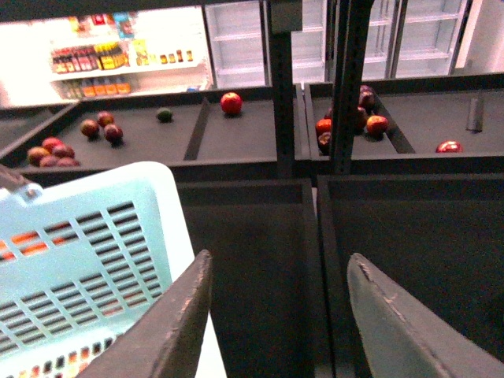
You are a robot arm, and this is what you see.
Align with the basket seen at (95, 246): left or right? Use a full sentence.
Horizontally, the basket seen at (95, 246) is offset from the gripper to the left.
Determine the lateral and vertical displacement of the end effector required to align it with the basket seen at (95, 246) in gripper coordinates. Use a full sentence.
It's 17.2 cm left and 14.1 cm down in the gripper's frame.
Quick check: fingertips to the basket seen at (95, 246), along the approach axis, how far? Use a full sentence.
Projected onto the approach axis, the distance from the fingertips to the basket seen at (95, 246) comes to 17.7 cm.
